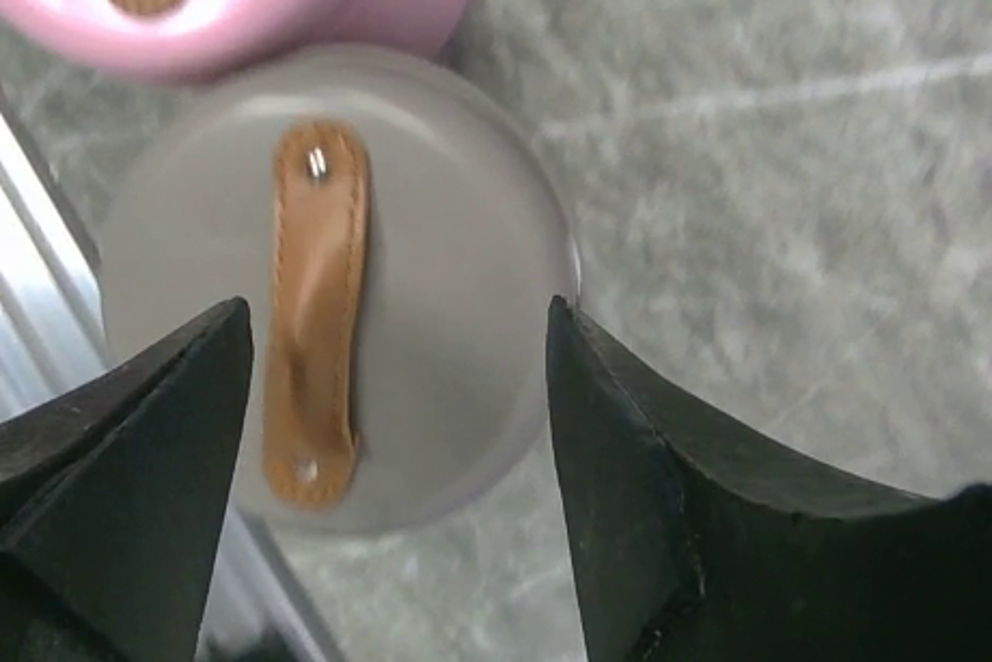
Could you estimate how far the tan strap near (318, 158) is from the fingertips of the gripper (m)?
0.04 m
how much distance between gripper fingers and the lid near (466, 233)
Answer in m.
0.03 m
